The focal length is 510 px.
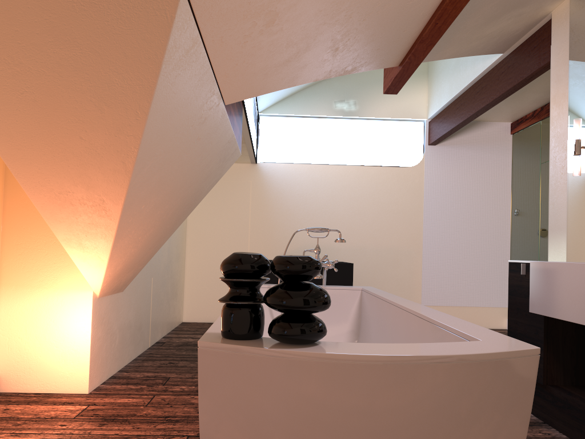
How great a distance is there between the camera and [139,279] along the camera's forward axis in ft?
13.1

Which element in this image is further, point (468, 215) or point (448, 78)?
point (468, 215)

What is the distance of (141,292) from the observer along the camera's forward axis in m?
4.06

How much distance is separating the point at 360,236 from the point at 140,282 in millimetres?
2895

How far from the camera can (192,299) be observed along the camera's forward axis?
5.99m

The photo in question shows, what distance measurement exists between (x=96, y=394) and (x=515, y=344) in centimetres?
253

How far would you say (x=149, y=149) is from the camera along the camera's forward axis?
1.98m

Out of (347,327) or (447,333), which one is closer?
(447,333)

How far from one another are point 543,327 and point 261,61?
77.0 inches

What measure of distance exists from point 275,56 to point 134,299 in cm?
240

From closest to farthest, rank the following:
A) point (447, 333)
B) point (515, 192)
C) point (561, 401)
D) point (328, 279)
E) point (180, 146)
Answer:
point (447, 333)
point (180, 146)
point (561, 401)
point (328, 279)
point (515, 192)

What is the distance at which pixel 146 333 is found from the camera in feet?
14.1

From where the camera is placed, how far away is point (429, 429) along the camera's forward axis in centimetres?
111

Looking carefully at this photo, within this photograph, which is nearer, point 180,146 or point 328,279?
point 180,146

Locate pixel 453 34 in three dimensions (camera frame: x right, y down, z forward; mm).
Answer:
(972, -1243, 3060)

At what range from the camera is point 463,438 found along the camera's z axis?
1140 millimetres

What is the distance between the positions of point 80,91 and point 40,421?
1711 millimetres

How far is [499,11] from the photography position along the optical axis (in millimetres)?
2979

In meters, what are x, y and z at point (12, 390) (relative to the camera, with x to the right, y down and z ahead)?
(-1.64, 0.88, 2.96)

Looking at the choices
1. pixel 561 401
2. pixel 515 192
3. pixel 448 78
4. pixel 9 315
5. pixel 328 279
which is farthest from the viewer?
pixel 515 192

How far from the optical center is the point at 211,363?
1.16 m

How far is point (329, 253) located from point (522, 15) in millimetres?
3386

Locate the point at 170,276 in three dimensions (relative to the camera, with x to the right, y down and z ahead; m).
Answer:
(-1.25, 0.37, 5.17)
